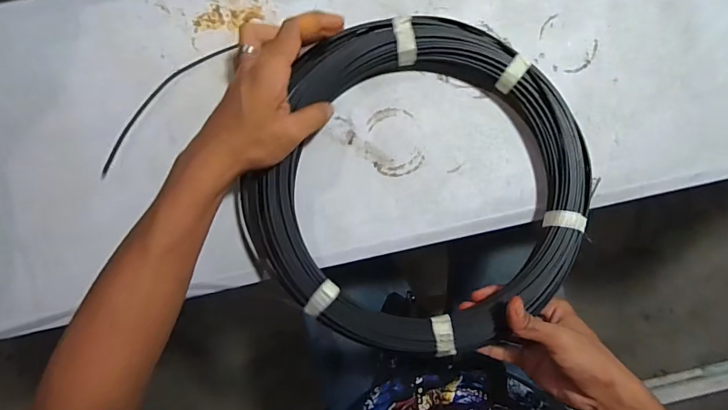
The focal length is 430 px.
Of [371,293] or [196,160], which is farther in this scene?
[371,293]

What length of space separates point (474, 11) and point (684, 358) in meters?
1.195

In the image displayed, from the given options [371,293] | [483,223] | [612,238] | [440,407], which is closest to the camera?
[483,223]

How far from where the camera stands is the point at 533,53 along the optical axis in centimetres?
41.3

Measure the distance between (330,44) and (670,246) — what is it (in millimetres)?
1127

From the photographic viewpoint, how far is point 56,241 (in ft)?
1.387

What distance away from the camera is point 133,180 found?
41.7cm

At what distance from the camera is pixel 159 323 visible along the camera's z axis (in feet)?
1.098

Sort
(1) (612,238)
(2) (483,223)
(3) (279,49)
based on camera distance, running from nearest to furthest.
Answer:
(3) (279,49), (2) (483,223), (1) (612,238)

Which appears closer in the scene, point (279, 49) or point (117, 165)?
point (279, 49)

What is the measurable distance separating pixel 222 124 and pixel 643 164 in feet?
1.268

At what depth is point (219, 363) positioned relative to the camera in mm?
1123

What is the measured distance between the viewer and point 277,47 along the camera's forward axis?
345 mm

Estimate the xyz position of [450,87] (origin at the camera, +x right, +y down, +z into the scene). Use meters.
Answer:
(0.086, -0.113, 0.416)

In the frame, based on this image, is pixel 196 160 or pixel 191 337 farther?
pixel 191 337

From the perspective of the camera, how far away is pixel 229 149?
350 millimetres

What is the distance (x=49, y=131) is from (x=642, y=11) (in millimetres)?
572

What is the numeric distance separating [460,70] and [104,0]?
33.4cm

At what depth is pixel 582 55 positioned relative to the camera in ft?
1.342

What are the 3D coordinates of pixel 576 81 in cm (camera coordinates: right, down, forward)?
(21.0, -12.1, 40.8)

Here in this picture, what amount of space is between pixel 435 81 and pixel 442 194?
4.33 inches

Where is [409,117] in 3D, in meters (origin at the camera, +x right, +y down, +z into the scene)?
(0.046, -0.084, 0.418)

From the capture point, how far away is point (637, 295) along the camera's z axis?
109.3 cm
